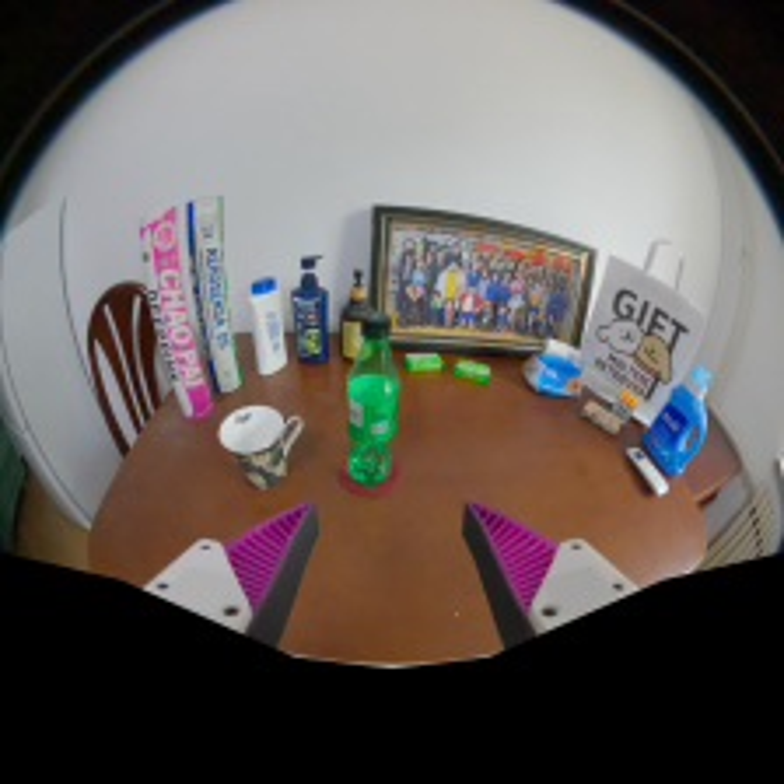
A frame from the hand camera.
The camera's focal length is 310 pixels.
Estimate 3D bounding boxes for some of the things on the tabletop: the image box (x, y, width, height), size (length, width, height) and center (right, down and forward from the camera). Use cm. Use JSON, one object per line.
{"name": "white mug", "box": [217, 406, 87, 84], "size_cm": [14.0, 9.7, 9.2], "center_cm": [-17.5, 7.3, 42.8]}

